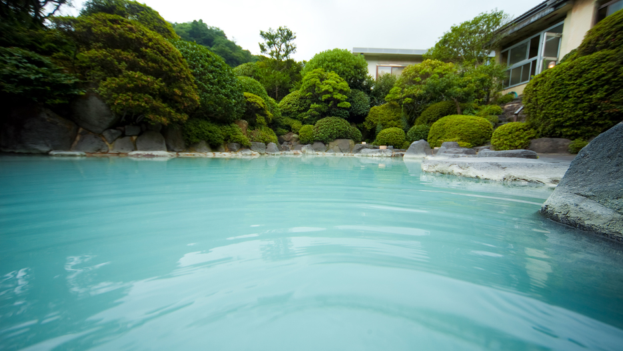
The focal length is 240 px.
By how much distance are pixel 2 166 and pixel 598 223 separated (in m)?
7.53

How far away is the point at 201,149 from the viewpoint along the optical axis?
9.30m

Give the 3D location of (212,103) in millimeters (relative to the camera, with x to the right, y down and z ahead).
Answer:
(-3665, -2669, 8945)

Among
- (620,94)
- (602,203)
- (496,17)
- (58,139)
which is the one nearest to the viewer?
(602,203)

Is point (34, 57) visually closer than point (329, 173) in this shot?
No

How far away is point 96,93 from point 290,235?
8737mm

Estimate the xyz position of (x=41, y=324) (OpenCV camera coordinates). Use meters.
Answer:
(-0.81, 0.45, 0.73)

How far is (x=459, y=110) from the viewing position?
39.4 ft

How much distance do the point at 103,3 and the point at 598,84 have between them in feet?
46.5

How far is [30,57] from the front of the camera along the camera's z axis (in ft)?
19.5

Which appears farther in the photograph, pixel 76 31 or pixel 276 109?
pixel 276 109

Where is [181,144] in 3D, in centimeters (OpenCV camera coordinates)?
(-480, -114, 895)

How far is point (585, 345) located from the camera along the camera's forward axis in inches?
27.9

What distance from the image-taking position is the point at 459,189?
305 centimetres

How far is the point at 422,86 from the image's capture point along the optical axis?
12766 mm

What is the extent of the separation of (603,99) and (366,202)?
735 cm

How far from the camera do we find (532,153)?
16.6 feet

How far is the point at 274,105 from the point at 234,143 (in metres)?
4.17

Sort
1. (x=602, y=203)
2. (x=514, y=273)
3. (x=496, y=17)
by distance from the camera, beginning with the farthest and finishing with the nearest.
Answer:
(x=496, y=17) → (x=602, y=203) → (x=514, y=273)

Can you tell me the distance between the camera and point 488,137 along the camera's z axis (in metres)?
9.59

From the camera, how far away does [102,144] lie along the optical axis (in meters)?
7.29

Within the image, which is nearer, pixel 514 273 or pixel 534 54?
pixel 514 273

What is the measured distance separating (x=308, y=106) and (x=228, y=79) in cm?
570
